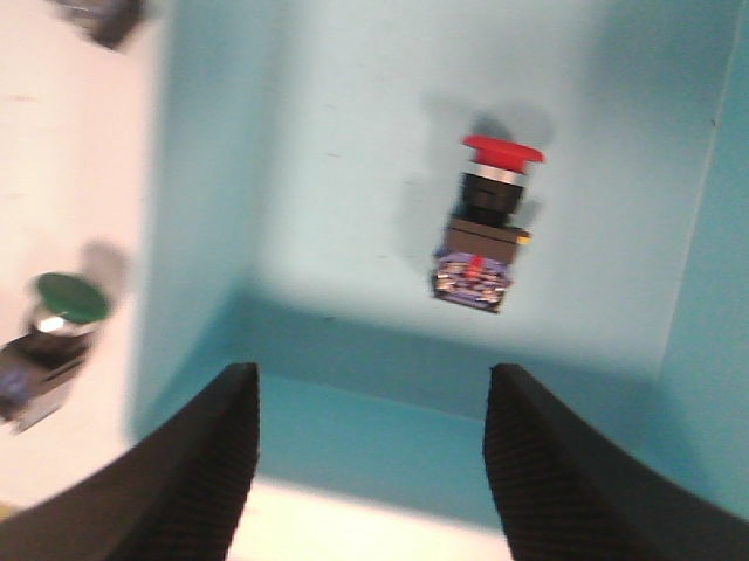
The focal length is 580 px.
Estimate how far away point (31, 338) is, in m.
0.288
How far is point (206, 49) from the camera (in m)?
0.210
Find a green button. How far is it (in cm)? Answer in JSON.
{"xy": [71, 297], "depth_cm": 28.0}
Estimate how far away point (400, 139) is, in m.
0.288
